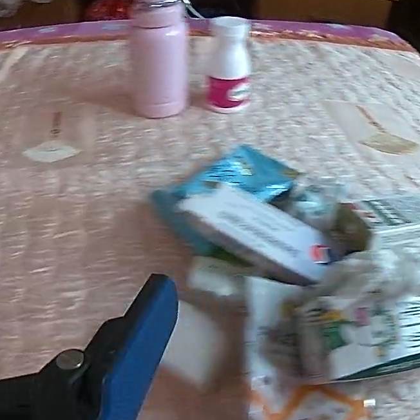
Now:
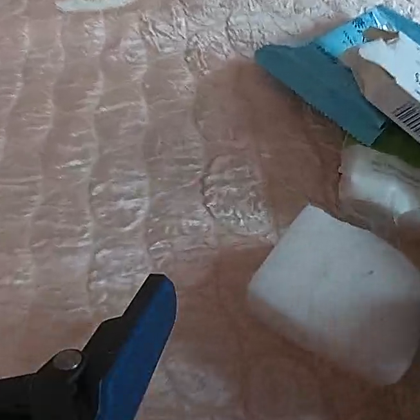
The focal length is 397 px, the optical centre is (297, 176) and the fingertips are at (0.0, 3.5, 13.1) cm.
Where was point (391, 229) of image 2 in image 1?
[216, 305]
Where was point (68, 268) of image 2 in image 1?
[41, 330]
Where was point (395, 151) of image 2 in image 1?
[225, 258]
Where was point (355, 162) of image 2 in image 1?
[196, 266]
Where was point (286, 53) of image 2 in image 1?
[164, 197]
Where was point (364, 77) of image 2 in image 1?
[189, 218]
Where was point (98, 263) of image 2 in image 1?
[58, 328]
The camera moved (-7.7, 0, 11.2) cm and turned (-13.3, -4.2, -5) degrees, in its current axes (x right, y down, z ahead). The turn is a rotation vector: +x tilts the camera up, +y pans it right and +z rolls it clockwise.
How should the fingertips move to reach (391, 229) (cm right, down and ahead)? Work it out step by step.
Same point in image 1: (216, 305)
Lens distortion: small
Corrected for the turn = (216, 305) rotated by (13.3, 4.2, 5) degrees = (242, 202)
Shift in x = 242 − 391 = -149 px
Pixels from centre = 242 − 297 = -55 px
Depth = (focal length × move right − pixels from centre × move ahead) ÷ shift = (397 × (-7.7) − (-55) × 11.2) ÷ (-149) = (-3056.9 − (-616)) ÷ (-149) = -2440.9 ÷ (-149) = 16.4 cm
Right of the camera = (x − centre x) × depth ÷ focal length = (391 − 297) × 16.4 ÷ 397 = 3.9 cm
Down from the camera = (y − centre y) × depth ÷ focal length = (229 − 176) × 16.4 ÷ 397 = 2.2 cm
From the fingertips = (right, down, depth) − fingertips = (3.9, 2.2, 16.4) − (0.0, 3.5, 13.1) = (3.9, -1.3, 3.3) cm
Between the fingers? no
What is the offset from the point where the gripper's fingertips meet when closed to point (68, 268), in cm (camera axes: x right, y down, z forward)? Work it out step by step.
Same point in image 1: (41, 330)
Lens distortion: too large to triangulate
Depth by eye ≈ 14.0 cm
Right of the camera ≈ -9.4 cm
Down from the camera ≈ 3.8 cm
From the fingertips = (right, down, depth) − fingertips = (-9.4, 3.8, 14.0) − (0.0, 3.5, 13.1) = (-9.4, 0.3, 0.9) cm
Between the fingers? no
